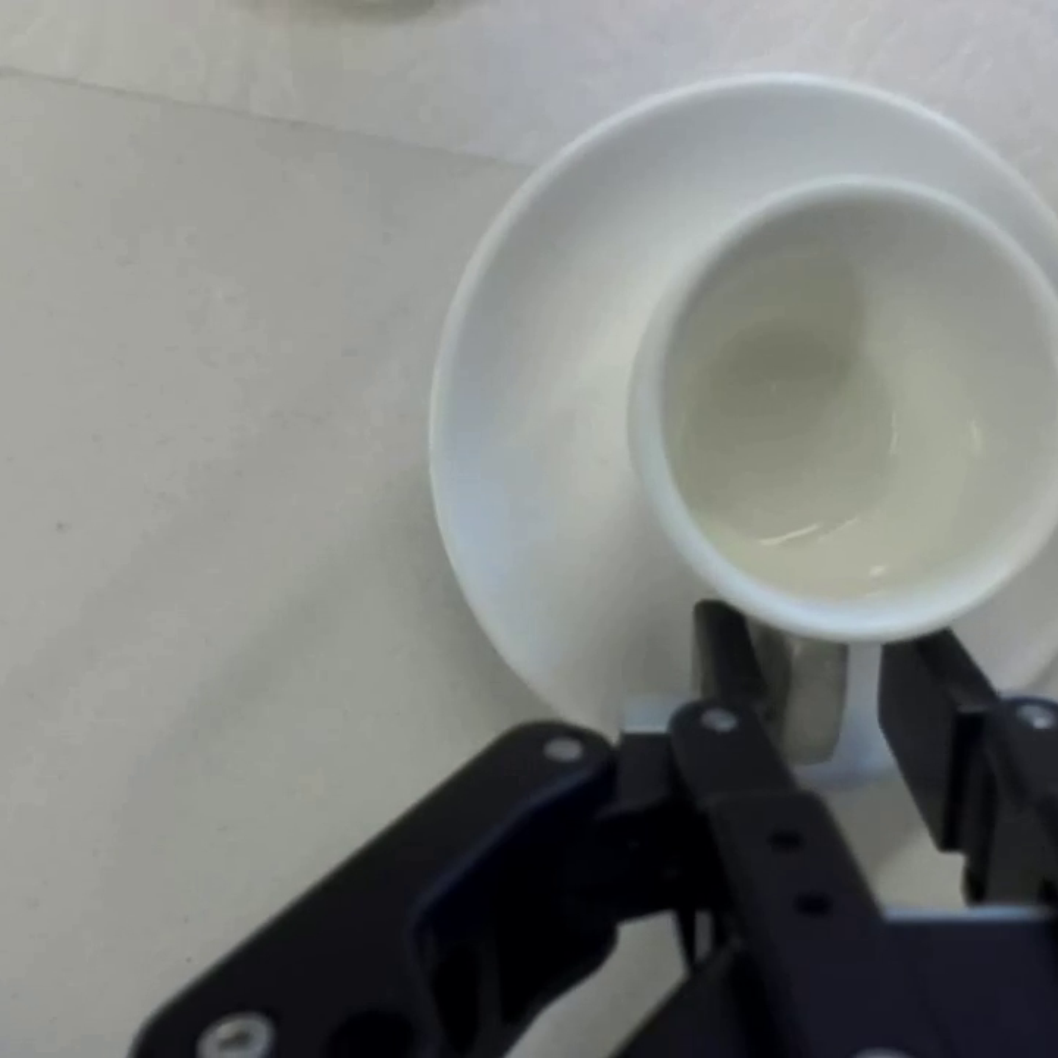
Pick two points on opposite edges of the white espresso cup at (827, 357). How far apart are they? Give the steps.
Physical span ≈ 6.2 cm
Endpoints: (746, 215), (972, 608)
Span in the image = √((972 − 746)² + (608 − 215)²) = 453 px
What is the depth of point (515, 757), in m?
0.12
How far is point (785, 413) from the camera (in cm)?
19.2
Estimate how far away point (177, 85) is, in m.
0.19
